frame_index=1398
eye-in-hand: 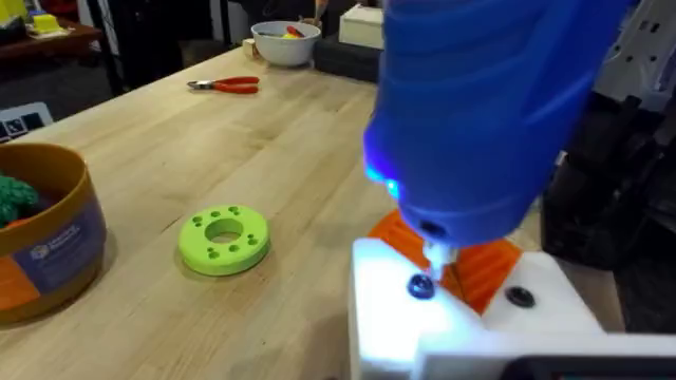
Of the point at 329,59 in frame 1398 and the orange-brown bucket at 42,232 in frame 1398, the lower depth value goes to the orange-brown bucket at 42,232 in frame 1398.
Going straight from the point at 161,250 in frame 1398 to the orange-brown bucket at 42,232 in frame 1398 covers 0.119 metres.
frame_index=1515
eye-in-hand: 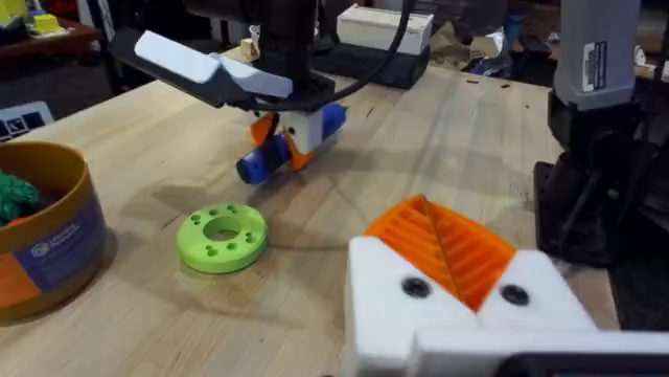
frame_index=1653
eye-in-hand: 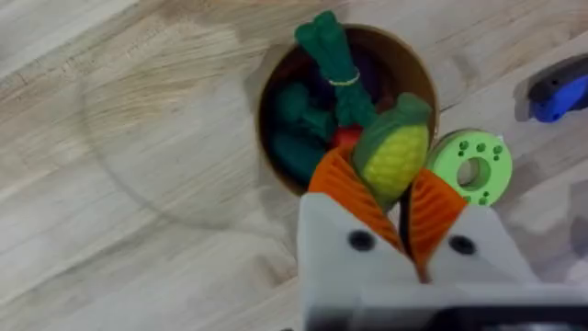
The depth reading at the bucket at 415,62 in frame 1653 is 0.274 metres.
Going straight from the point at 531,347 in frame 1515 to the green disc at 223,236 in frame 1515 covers 0.353 metres.
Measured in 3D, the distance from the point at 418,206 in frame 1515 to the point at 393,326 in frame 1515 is 0.069 metres.
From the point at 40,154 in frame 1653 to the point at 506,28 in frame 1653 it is 0.499 metres.
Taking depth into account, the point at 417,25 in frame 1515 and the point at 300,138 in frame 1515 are 0.472 metres apart.
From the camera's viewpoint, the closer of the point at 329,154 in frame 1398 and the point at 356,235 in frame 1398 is the point at 356,235 in frame 1398.
